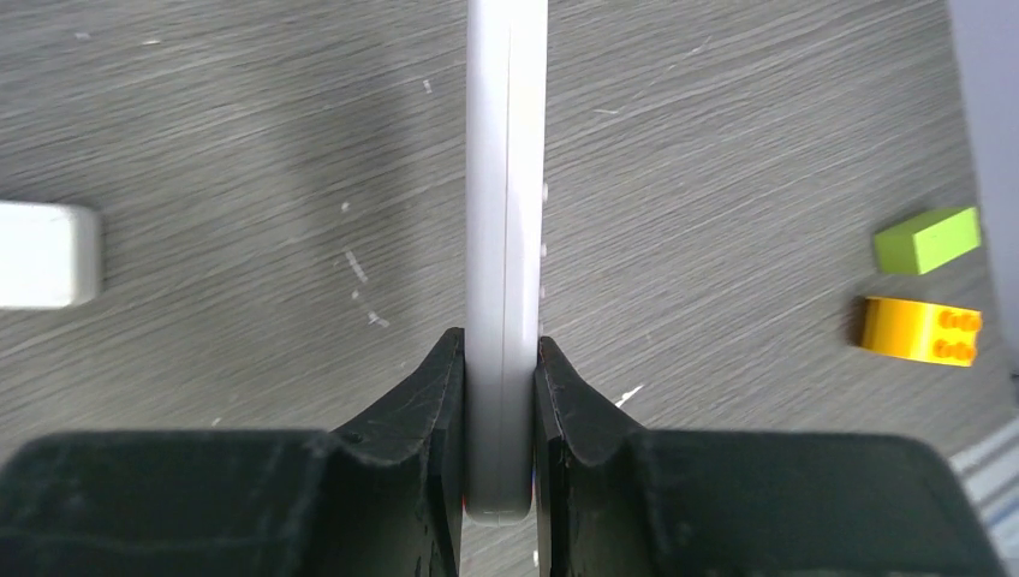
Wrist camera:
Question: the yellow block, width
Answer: 3.1 cm.

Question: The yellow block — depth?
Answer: 27.9 cm.

